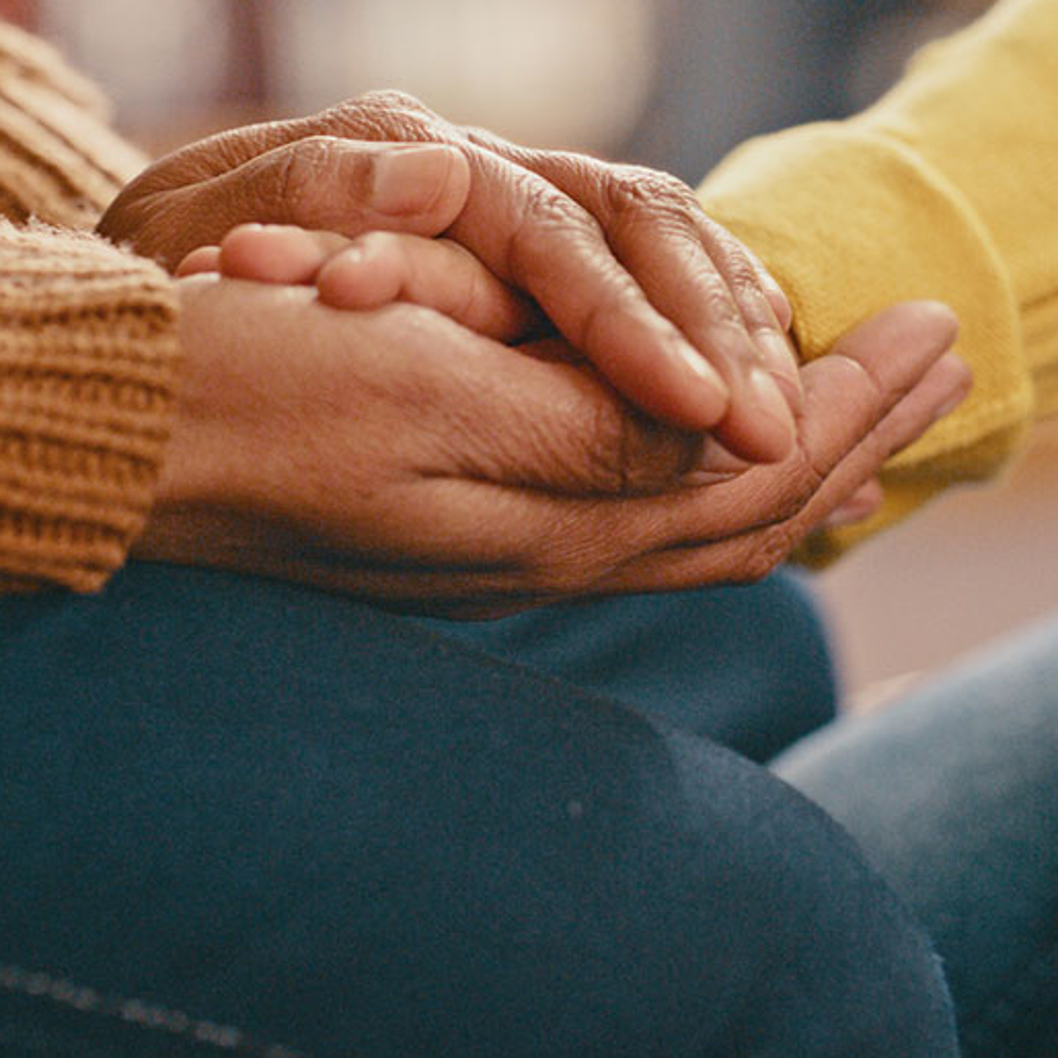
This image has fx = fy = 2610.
> With the spot at column 268, row 387 as zero, what's the depth of the yellow knit cuff seen at column 878, row 261?
(A) 24.5 cm
(B) 16.2 cm
(C) 37.0 cm
(D) 10.8 cm
D
> I want to know how far the spot at column 711, row 672 is from the camera.
(A) 62.8 cm
(B) 31.3 cm
(C) 126.1 cm
(D) 15.6 cm
A
> The spot at column 395, row 652 — depth?
(A) 22.1 cm
(B) 97.9 cm
(C) 46.5 cm
C
> Report the depth value at the spot at column 7, row 590.
(A) 115.3 cm
(B) 72.0 cm
(C) 45.0 cm
C
> Estimate the true distance between the yellow knit cuff seen at column 878, row 261 and the spot at column 395, row 652.
(A) 26.7 cm
(B) 15.2 cm
(C) 46.9 cm
(D) 8.6 cm
B
> Between the spot at column 711, row 672 and the spot at column 268, row 387, what's the distance?
(A) 76.5 cm
(B) 20.1 cm
(C) 149.4 cm
(D) 39.2 cm
B
